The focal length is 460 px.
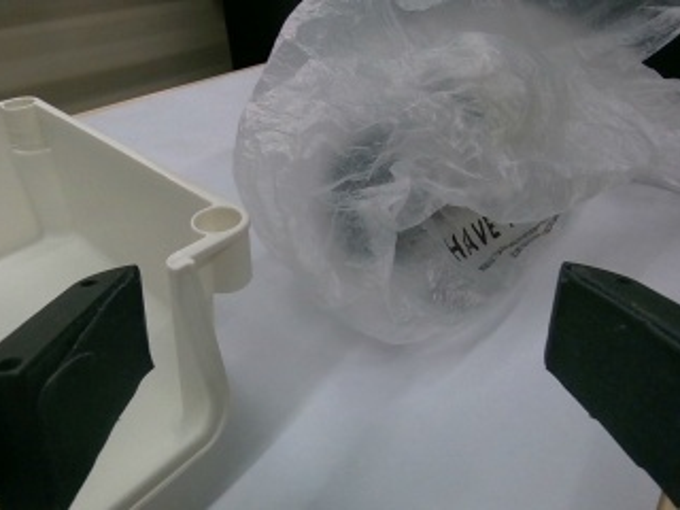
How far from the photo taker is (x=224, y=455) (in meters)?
0.166

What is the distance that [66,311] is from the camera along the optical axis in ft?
0.239

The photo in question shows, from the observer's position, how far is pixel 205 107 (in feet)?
1.507

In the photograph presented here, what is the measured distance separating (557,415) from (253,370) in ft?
0.411

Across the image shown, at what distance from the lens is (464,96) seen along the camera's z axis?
209 millimetres

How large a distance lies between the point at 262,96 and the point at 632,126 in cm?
19.1

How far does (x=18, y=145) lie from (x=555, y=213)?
0.281 metres

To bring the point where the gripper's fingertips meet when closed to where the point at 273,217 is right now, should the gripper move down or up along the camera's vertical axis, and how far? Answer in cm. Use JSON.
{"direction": "up", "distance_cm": 2.3}

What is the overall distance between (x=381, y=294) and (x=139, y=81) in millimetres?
1614

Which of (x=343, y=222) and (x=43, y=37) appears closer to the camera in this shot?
(x=343, y=222)

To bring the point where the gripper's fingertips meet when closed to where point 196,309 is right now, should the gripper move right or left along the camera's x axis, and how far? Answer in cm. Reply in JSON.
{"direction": "left", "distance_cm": 4.4}

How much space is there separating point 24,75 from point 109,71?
0.822 feet

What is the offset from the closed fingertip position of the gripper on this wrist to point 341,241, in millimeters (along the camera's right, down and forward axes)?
(0, -13, 76)

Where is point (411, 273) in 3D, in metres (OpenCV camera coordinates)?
(0.032, 0.008, 0.218)

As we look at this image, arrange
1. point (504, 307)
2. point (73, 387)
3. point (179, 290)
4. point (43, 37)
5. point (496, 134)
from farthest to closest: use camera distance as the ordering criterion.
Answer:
point (43, 37) → point (504, 307) → point (496, 134) → point (179, 290) → point (73, 387)

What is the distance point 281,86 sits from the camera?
8.62 inches

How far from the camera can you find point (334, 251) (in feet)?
0.621

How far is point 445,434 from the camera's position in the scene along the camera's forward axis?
0.180 meters

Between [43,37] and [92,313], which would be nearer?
[92,313]

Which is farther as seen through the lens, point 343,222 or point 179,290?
point 343,222

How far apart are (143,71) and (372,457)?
1.654m

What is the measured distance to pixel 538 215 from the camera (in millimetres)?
217

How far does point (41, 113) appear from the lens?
0.762ft

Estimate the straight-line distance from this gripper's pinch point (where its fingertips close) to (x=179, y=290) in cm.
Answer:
5.2

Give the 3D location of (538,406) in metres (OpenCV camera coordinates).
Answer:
(0.080, 0.062, 0.193)

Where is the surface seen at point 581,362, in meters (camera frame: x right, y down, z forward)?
(0.043, 0.019, 0.086)

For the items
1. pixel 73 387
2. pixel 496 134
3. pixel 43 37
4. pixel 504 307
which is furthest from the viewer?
pixel 43 37
